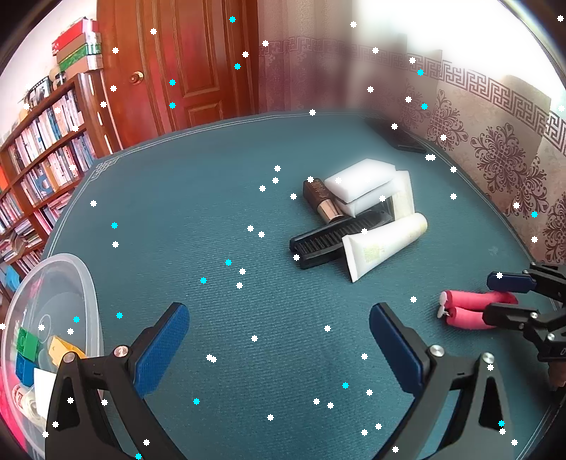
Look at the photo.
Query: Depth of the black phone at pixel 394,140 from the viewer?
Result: roughly 0.332 m
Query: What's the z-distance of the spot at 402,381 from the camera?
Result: roughly 0.065 m
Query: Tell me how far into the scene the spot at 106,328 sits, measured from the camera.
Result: roughly 0.135 m
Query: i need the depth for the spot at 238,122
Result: roughly 0.414 m
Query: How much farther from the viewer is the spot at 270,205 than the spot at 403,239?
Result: roughly 0.056 m
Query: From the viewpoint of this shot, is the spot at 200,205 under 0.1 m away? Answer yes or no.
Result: no
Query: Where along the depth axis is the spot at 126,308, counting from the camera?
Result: roughly 0.150 m
